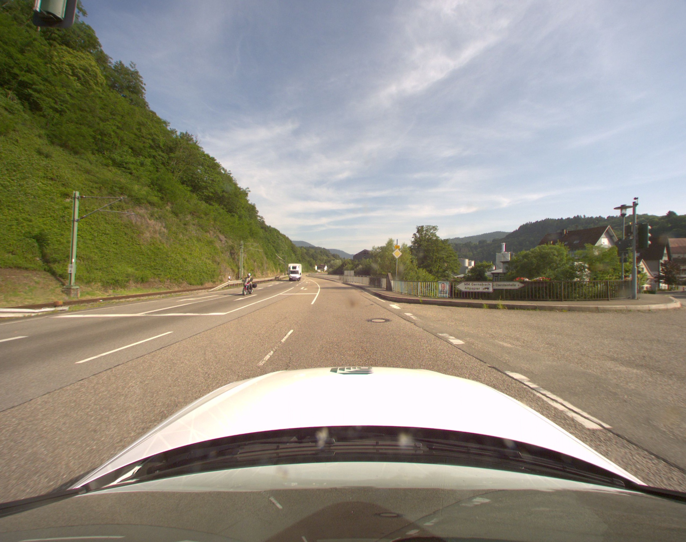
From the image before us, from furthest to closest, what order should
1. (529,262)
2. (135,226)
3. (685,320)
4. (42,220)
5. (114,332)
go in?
(529,262) → (135,226) → (42,220) → (685,320) → (114,332)

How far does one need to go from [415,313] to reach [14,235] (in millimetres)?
29731

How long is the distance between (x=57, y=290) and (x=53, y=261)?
3576 mm

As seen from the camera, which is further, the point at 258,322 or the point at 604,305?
the point at 604,305

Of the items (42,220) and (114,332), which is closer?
(114,332)

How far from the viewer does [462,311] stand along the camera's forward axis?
10353 millimetres

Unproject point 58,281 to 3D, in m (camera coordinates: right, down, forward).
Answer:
(-21.65, 0.92, 19.19)

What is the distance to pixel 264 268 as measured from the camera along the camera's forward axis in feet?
257

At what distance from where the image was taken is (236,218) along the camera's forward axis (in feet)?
200

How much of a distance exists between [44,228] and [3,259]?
4.77 m

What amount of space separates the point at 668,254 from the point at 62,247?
136755 millimetres

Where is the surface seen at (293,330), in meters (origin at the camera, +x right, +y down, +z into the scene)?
(-1.49, 1.67, 7.08)

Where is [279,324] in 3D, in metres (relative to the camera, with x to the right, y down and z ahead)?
(-2.18, 1.71, 8.14)

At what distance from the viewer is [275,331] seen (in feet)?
23.2

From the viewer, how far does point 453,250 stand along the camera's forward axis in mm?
77620

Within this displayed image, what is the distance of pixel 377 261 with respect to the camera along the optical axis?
28310mm

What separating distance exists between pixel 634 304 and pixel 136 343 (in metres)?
17.5

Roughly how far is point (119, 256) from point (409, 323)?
31.6m

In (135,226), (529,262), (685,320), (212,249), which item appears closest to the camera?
(685,320)

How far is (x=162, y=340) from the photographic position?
626cm

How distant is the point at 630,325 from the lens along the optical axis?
23.8 ft

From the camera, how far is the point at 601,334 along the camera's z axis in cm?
626

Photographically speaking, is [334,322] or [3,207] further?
[3,207]
